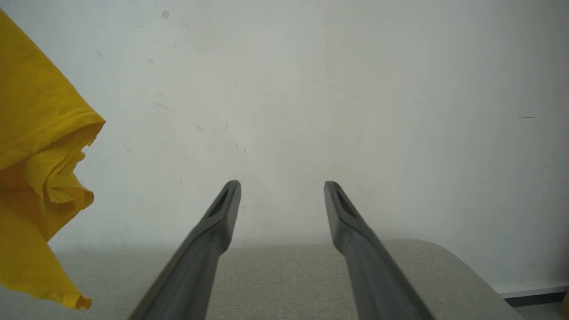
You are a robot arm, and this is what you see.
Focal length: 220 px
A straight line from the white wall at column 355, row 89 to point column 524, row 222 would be 0.56 m long.
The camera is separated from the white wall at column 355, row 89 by 0.47 m.
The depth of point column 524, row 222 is 0.53 m.
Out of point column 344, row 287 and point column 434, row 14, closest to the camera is point column 344, row 287.
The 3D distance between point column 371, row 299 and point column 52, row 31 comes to 0.77 m.
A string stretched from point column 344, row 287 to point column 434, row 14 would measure 0.53 m.
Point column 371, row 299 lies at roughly 0.06 m from the camera.
